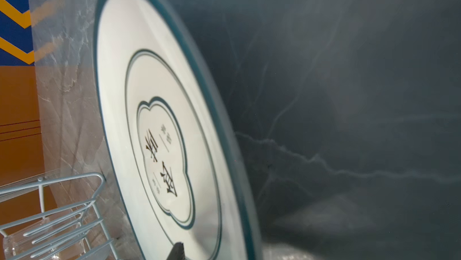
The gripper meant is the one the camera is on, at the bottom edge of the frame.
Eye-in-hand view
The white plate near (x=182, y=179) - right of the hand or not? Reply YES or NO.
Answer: NO
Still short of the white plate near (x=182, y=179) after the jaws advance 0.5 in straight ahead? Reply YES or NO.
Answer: YES
